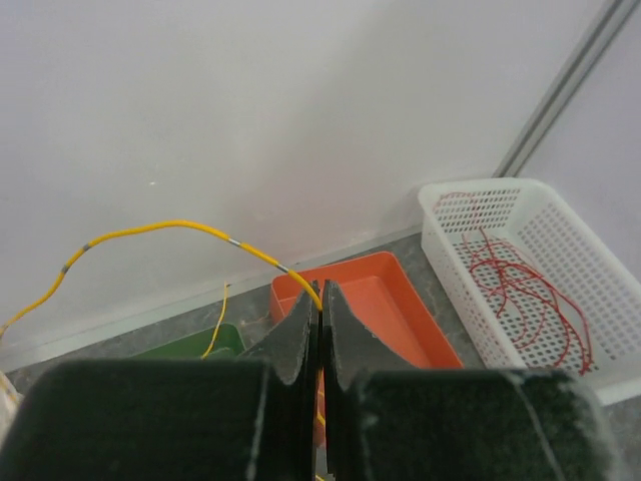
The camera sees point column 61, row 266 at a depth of 39.4 cm.
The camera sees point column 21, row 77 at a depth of 26.2 cm.
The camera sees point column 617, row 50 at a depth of 52.5 cm.
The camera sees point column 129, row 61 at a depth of 28.7 cm.
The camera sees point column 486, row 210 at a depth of 67.4 cm.
